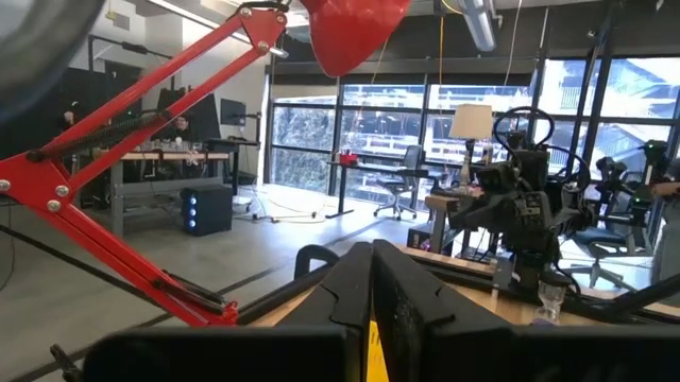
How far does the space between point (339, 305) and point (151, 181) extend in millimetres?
3978

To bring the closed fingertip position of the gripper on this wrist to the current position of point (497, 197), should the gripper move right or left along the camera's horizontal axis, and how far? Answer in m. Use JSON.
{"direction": "right", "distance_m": 0.241}

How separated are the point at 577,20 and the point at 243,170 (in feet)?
14.70

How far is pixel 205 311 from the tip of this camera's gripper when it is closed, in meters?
0.29

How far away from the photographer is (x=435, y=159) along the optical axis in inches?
175.91

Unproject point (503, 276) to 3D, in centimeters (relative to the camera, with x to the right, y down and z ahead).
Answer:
(33.8, 17.3, 72.1)

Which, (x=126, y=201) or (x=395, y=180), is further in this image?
(x=395, y=180)

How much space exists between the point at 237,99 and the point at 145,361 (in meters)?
5.10

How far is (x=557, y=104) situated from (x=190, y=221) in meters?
4.12

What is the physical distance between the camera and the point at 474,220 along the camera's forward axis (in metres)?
0.55

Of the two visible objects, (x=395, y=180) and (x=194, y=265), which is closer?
(x=194, y=265)

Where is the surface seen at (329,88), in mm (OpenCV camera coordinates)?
(-181, -1535, 4991)

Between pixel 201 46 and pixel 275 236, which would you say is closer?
pixel 201 46

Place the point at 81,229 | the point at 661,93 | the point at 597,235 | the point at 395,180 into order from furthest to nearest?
1. the point at 395,180
2. the point at 661,93
3. the point at 597,235
4. the point at 81,229

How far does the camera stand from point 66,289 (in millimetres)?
2283

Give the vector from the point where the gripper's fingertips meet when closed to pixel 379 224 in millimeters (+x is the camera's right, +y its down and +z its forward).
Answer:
(491, 385, 4514)

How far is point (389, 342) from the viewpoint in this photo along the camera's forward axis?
8.3 centimetres

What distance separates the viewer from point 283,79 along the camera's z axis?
5.29 metres

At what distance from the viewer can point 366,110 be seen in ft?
15.76

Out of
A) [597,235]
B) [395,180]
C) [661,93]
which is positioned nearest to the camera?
[597,235]

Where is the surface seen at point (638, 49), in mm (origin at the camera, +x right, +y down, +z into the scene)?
(2926, -1437, 3371)

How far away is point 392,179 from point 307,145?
1.40 metres

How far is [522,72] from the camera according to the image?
3.84 metres

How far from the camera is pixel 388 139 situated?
4.72m

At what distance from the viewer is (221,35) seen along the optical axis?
31.6 cm

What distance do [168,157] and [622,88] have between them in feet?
15.19

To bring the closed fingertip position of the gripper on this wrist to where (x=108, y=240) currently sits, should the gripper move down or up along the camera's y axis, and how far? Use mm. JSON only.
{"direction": "down", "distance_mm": 23}
